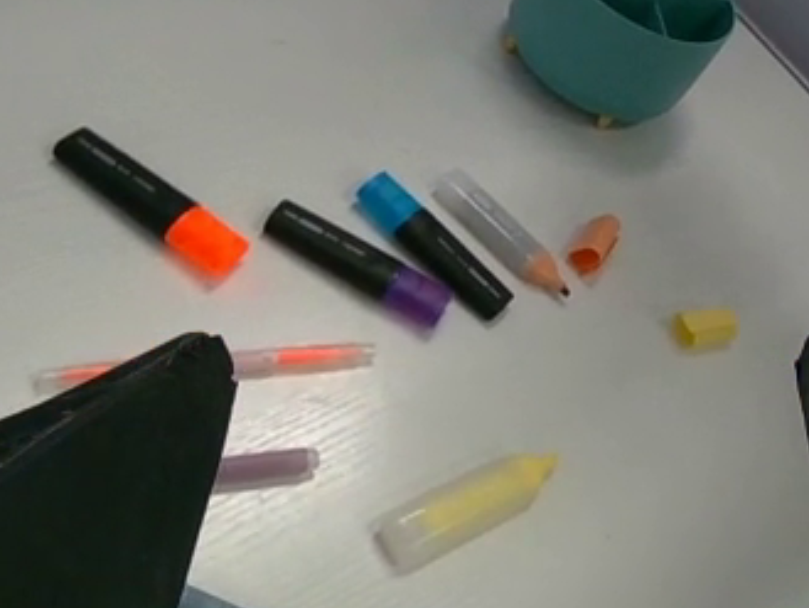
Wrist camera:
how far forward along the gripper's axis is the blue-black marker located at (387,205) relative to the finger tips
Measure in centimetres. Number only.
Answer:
27.4
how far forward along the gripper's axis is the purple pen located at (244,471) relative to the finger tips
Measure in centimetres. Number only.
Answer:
10.4
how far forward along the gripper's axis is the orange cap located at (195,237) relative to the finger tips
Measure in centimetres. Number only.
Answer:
21.6
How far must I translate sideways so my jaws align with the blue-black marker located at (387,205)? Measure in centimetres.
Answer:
8.4 left
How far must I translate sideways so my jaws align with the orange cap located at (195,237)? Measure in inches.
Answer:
6.5 left
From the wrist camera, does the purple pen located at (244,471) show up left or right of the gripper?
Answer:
left
